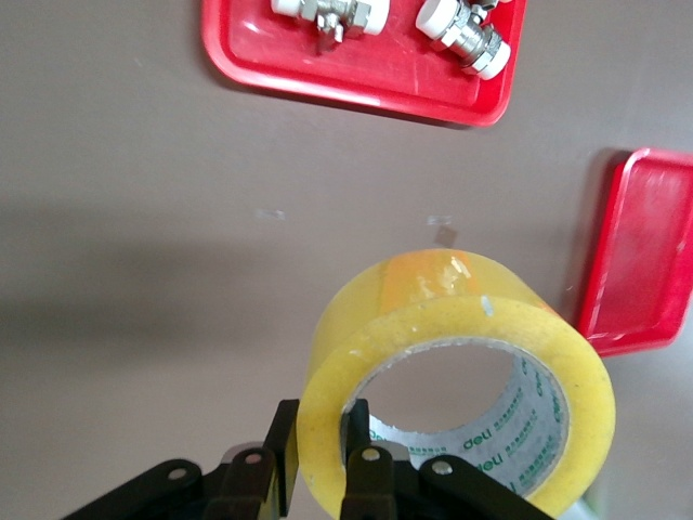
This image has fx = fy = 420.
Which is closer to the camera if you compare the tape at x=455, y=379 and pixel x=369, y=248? Pixel x=369, y=248
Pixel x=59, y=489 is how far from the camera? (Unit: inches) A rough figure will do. 17 inches
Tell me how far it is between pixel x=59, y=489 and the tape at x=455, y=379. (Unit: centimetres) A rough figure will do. 49 centimetres
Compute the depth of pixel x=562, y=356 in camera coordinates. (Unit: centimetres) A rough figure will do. 13 centimetres
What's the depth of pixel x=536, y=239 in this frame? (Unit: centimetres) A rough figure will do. 60 centimetres
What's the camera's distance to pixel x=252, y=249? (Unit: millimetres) 440 millimetres
